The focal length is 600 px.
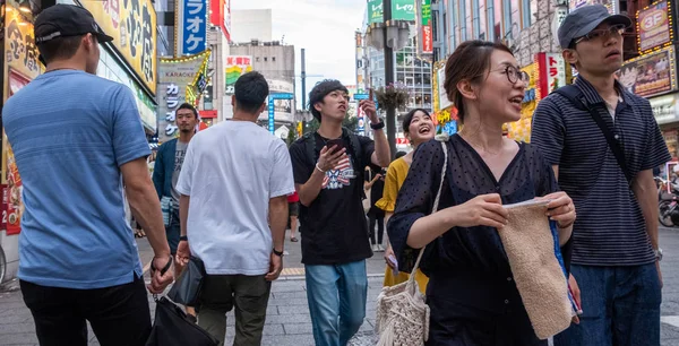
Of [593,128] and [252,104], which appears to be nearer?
[593,128]

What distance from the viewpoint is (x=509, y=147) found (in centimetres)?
211

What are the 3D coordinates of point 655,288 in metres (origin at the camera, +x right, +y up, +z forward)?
(1.25, -0.46, 2.38)

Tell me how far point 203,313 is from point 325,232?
877 mm

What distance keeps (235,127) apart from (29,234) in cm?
132

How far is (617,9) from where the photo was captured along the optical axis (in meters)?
21.9

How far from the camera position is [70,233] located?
228 cm

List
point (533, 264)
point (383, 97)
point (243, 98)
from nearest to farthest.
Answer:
point (533, 264), point (243, 98), point (383, 97)

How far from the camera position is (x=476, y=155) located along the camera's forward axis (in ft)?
6.66

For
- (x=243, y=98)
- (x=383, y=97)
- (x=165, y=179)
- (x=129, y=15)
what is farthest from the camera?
(x=129, y=15)

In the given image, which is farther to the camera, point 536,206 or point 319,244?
point 319,244

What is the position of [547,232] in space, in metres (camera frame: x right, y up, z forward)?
(0.64, -0.18, 1.86)

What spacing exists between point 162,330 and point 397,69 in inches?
2951

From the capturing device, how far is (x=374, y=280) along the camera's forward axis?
7.48 m

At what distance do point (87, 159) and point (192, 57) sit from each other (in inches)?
736

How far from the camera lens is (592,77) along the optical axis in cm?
254

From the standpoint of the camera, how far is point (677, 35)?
19.0 metres

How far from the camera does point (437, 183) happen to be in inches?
78.9

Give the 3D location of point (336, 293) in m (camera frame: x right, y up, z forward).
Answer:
(-0.02, -0.74, 3.72)

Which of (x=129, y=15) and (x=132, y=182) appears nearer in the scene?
(x=132, y=182)

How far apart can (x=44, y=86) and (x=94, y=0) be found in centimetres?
1106

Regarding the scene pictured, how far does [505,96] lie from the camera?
202cm

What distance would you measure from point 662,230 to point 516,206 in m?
13.7
